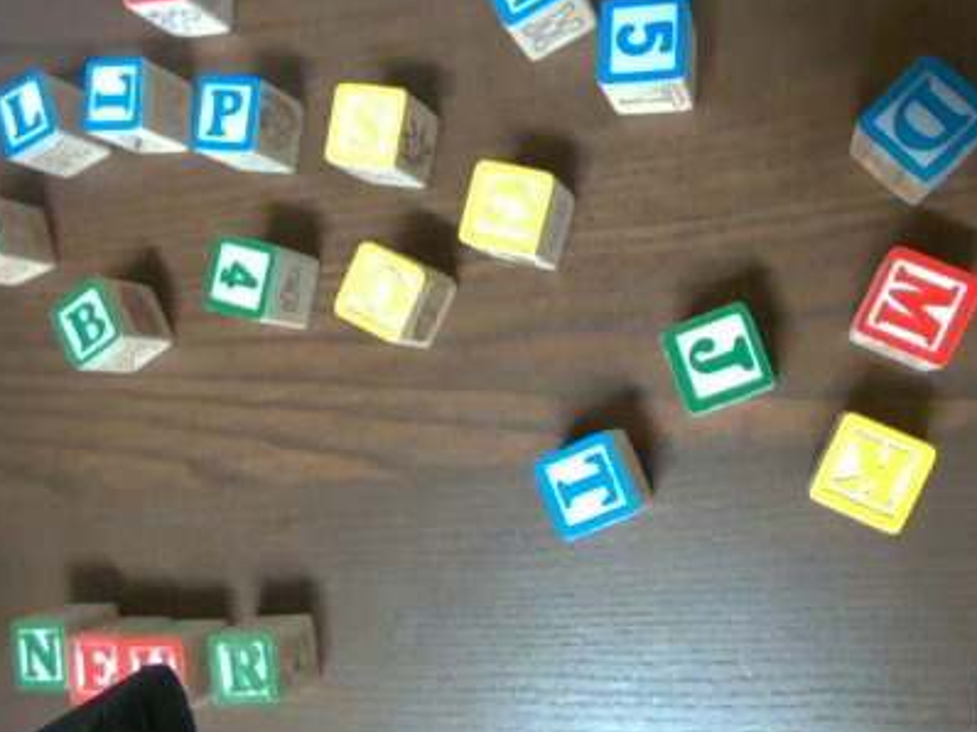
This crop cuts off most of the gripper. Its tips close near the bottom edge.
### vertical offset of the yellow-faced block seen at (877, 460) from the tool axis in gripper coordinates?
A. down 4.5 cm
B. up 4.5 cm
A.

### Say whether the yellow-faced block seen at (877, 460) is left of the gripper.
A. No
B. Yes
A.

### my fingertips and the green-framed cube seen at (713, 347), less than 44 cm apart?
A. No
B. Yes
B.

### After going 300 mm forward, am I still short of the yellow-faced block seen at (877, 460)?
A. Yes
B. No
B.

